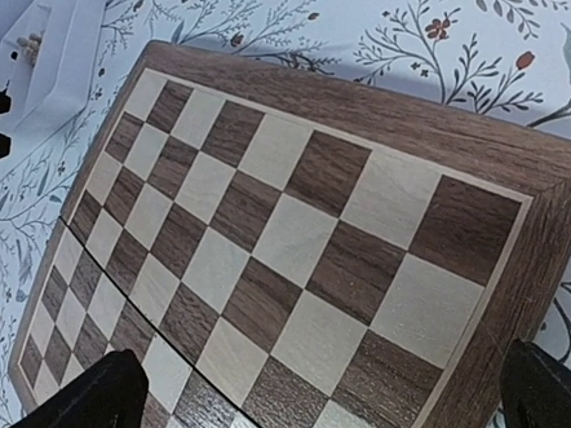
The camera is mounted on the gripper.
distance left right from fingers to the chequered wooden board at (296, 272), in mm?
left: 8 mm

Tool tip moves 160 mm along its heading. Still short of the chequered wooden board at (296, 272) afterwards? Write 1 for yes and 0 for no.
0

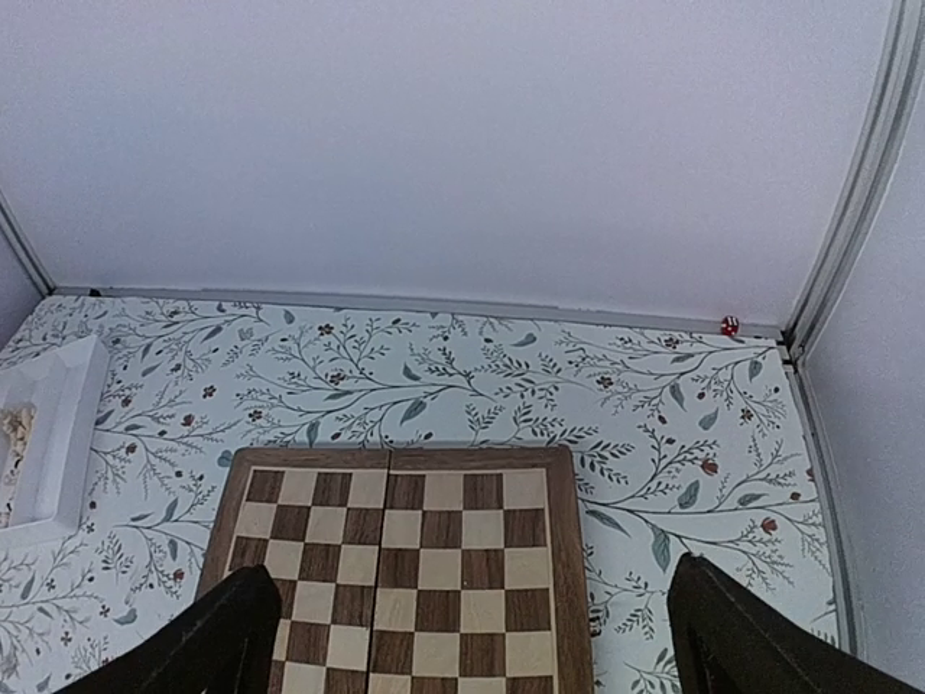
distance left right from fingers to the chequered wooden board at (412, 574), in mm?
left: 37 mm

Tool tip moves 200 mm along its heading. Still short of the chequered wooden board at (412, 574) afterwards? Write 1 for yes and 0 for no.
0

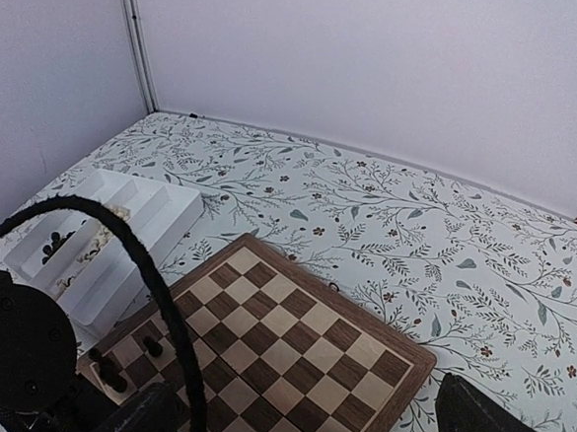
distance left right from fingers to the dark turned wooden chessman at (108, 372), in mm?
left: 187 mm

Tool tip moves 170 mm along its heading. Still short of the dark turned wooden chessman at (108, 372) afterwards? Write 1 for yes and 0 for no.
0

